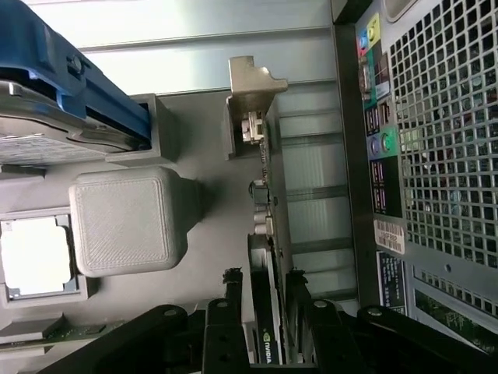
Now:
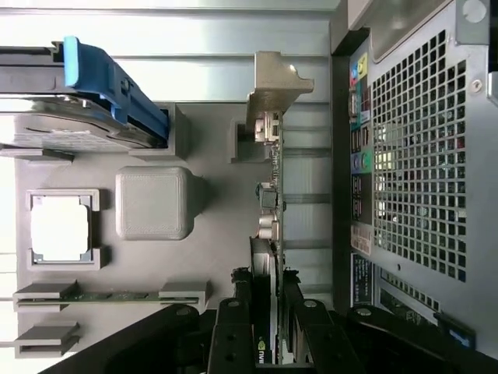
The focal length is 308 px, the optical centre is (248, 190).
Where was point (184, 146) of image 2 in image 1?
[171, 146]
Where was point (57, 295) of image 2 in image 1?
[40, 336]
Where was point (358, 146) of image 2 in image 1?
[375, 126]
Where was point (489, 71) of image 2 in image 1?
out of view
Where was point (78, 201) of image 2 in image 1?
[55, 222]
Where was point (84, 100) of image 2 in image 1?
[10, 84]
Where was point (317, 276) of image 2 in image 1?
[339, 281]
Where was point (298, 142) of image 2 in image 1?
[302, 129]
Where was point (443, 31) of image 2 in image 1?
out of view
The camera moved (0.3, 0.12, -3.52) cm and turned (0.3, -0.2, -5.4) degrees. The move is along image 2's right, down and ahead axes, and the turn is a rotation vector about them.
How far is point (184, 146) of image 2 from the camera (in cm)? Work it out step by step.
Same point in image 1: (171, 146)
Lens distortion: small
Without the rotation = (171, 146) rotated by (-0.3, 0.2, 5.4) degrees = (177, 141)
Shift in x = 177 - 184 = -7 px, too small to triangulate
Depth ≈ 24.0 cm
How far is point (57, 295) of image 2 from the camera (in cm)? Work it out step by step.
Same point in image 1: (40, 336)
Lens distortion: small
Without the rotation = (40, 336) rotated by (-0.3, 0.2, 5.4) degrees = (28, 317)
Shift in x = 28 - 57 = -29 px
Pixels from centre = 28 - 248 = -220 px
Depth = (focal length · move right - pixels from centre · move ahead) / shift = (308 · 0.3 - (-220) · (-3.52)) / (-29) = (92.4 - 774.4) / (-29) = -682 / (-29) = 23.5 cm
